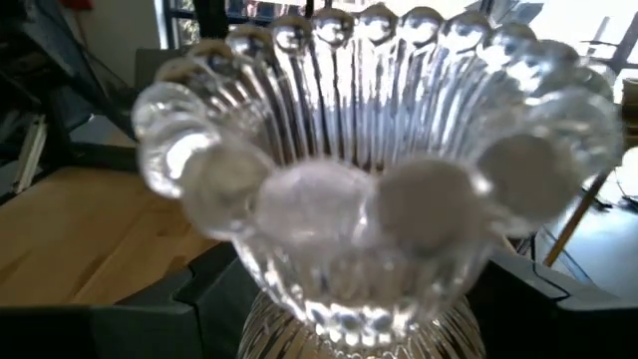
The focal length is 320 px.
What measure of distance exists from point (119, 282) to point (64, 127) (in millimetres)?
390

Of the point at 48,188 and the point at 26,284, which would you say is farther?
the point at 48,188

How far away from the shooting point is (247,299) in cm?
8.4

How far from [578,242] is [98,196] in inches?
102.59

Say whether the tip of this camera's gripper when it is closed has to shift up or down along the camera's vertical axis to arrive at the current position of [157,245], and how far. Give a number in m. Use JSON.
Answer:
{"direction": "down", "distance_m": 0.080}

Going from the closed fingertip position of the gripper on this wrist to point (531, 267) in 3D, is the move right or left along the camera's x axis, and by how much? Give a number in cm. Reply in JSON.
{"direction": "right", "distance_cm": 3.6}

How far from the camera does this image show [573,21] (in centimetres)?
299.9

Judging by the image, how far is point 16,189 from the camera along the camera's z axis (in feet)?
1.827

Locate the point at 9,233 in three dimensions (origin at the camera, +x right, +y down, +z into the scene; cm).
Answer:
(-46.8, 7.9, 47.3)

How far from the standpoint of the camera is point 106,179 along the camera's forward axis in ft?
2.049

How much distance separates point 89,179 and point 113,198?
96mm

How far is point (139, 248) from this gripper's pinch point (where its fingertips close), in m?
0.476

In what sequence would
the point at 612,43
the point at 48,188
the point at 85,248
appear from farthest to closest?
1. the point at 612,43
2. the point at 48,188
3. the point at 85,248

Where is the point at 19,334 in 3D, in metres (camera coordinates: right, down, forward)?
(-0.033, 0.016, 0.034)

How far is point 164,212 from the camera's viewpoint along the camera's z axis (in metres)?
0.557

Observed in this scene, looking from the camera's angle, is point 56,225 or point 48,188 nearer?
point 56,225

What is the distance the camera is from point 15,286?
0.398 meters

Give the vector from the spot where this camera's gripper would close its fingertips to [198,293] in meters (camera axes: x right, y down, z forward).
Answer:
(-0.035, 0.003, -0.048)

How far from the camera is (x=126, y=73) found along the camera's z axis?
10.356 ft

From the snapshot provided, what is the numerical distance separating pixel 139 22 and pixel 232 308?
371.2 cm

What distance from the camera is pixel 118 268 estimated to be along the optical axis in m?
0.441

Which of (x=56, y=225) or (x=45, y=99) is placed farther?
(x=45, y=99)

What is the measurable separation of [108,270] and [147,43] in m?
3.331

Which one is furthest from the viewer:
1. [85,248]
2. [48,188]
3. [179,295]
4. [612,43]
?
[612,43]

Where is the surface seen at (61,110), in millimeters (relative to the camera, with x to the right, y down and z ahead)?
(-503, -134, 608)

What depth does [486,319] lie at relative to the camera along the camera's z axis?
0.253 ft

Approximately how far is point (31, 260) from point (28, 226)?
3.39 inches
